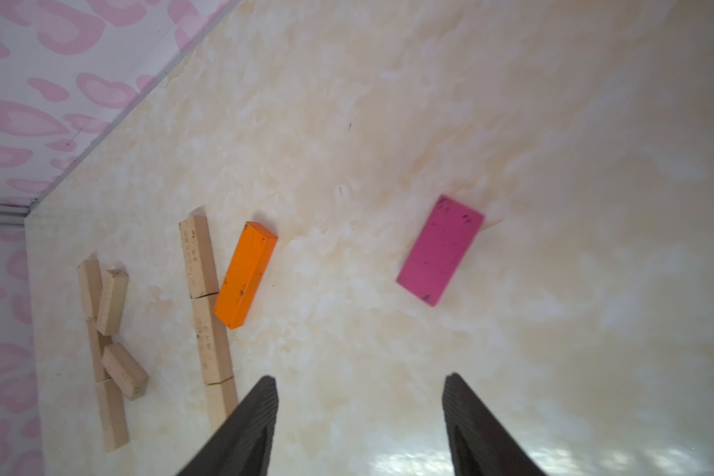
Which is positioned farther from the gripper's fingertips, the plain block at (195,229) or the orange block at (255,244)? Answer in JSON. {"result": "plain block"}
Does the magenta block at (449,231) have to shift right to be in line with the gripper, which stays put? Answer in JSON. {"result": false}
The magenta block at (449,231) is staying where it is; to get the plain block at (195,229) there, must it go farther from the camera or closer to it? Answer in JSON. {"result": "closer"}
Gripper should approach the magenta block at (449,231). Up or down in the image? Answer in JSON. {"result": "up"}
